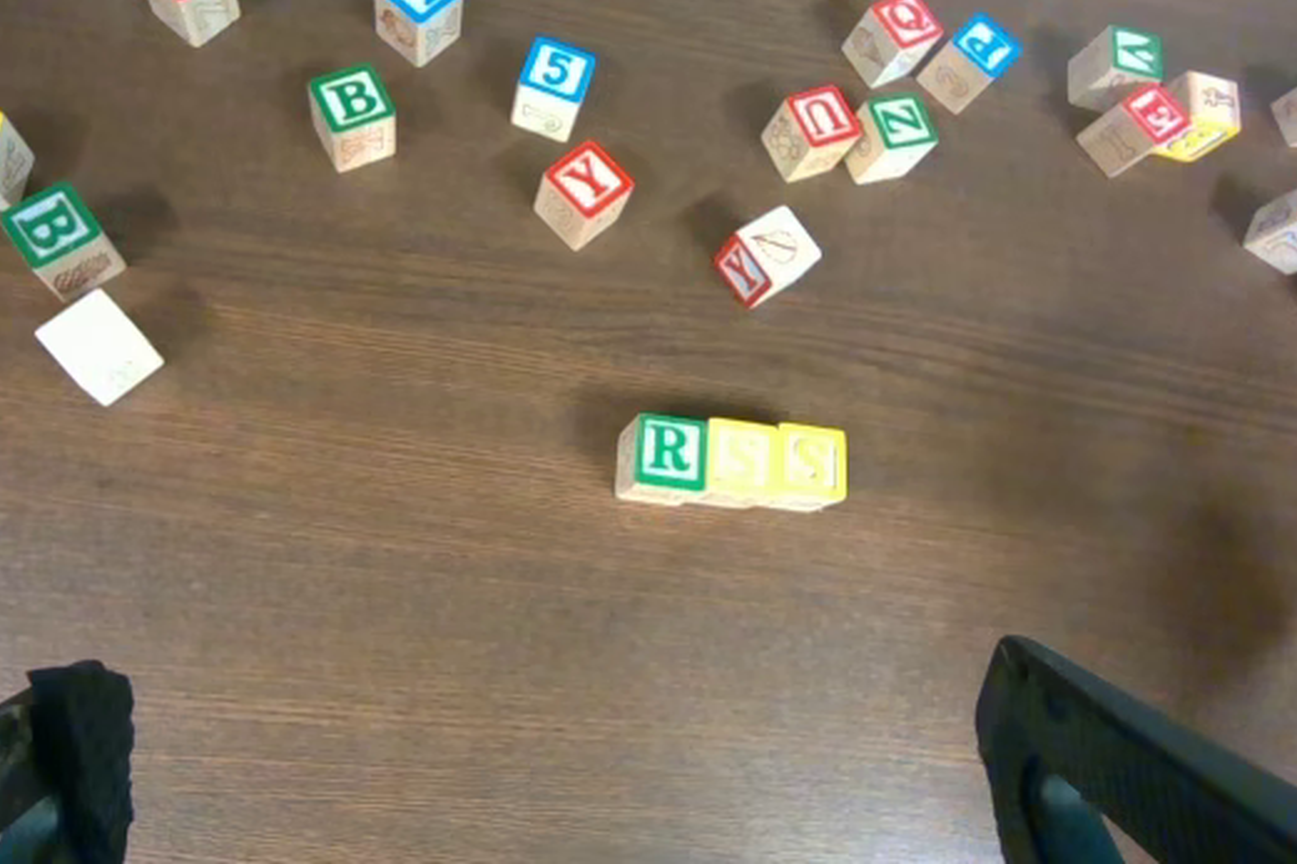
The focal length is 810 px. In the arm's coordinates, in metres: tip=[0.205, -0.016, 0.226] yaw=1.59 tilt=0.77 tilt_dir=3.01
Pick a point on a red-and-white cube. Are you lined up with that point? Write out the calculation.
Red-and-white cube: at (583, 195)
Spot straight below the gripper: (443, 677)
Error right in the picture ≈ 0.053 m
Error up in the picture ≈ 0.204 m
Picture right, in the arm's axes = (cos(yaw), sin(yaw)) = (cos(1.59), sin(1.59)) = (-0.019, 1.000)
Picture up, in the arm's axes = (-sin(yaw), cos(yaw)) = (-1.000, -0.019)
Move = error right · picture right + error up · picture up = 0.053 · (-0.019, 1.000) + 0.204 · (-1.000, -0.019) = (-0.205, 0.049) m
Target = tip + move = (0.205, -0.016) + (-0.205, 0.049) = (0.000, 0.033) m
Distance to move = √((-0.205)² + 0.049²) = 0.211 m
Lined up (within 0.02 m)? 0.211 ≥ 0.02, so no
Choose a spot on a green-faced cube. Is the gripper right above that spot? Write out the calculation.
Green-faced cube: at (349, 103)
Spot straight below the gripper: (443, 677)
Error right in the picture ≈ -0.051 m
Error up in the picture ≈ 0.241 m
Picture right, in the arm's axes = (cos(yaw), sin(yaw)) = (cos(1.59), sin(1.59)) = (-0.019, 1.000)
Picture up, in the arm's axes = (-sin(yaw), cos(yaw)) = (-1.000, -0.019)
Move = error right · picture right + error up · picture up = -0.051 · (-0.019, 1.000) + 0.241 · (-1.000, -0.019) = (-0.240, -0.056) m
Target = tip + move = (0.205, -0.016) + (-0.240, -0.056) = (-0.035, -0.072) m
Distance to move = √((-0.240)² + (-0.056)²) = 0.246 m
Lined up (within 0.02 m)? 0.246 ≥ 0.02, so no
